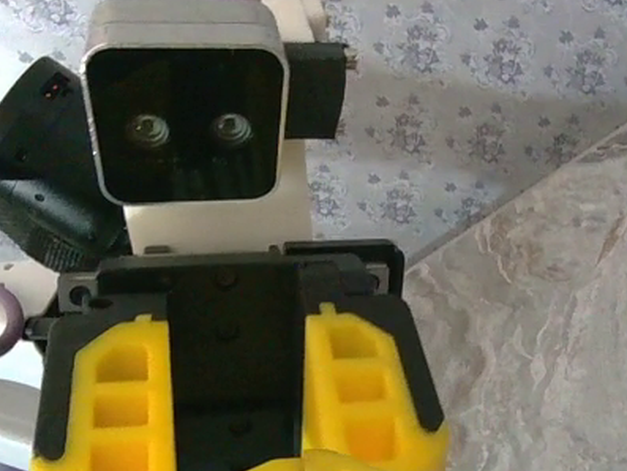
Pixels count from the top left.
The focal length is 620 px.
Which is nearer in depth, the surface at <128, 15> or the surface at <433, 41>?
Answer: surface at <128, 15>
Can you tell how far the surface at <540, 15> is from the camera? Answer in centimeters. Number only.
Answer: 59.5
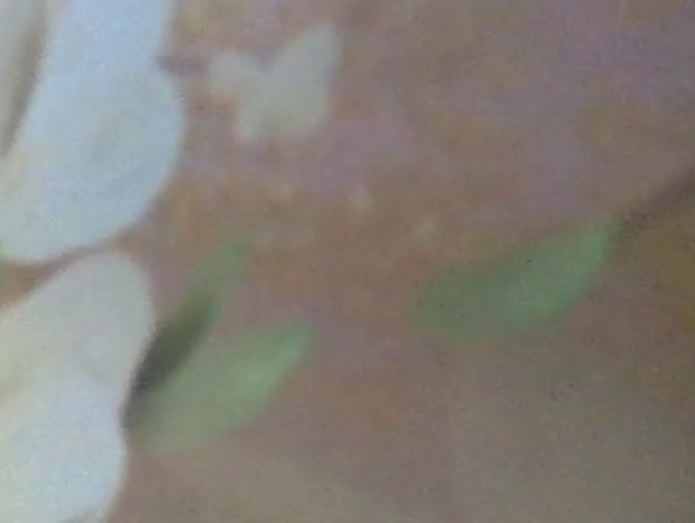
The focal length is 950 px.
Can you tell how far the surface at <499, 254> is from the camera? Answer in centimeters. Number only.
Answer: 6.3
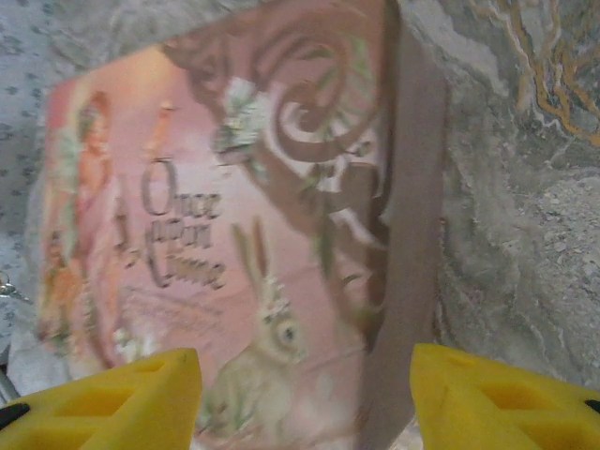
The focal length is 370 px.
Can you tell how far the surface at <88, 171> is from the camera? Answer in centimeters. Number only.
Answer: 21.0
